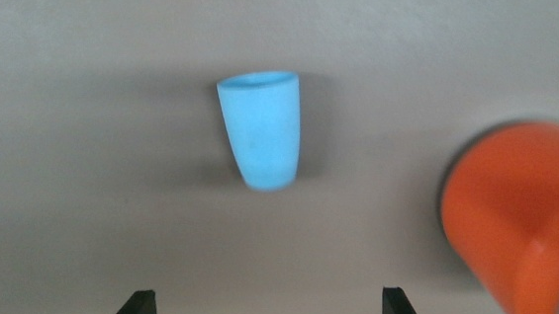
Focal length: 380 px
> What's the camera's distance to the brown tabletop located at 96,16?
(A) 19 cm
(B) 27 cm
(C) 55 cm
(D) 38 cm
D
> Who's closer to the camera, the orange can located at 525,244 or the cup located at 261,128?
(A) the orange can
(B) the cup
A
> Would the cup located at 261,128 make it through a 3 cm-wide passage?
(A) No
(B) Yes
A
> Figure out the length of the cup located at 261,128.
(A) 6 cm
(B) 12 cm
B
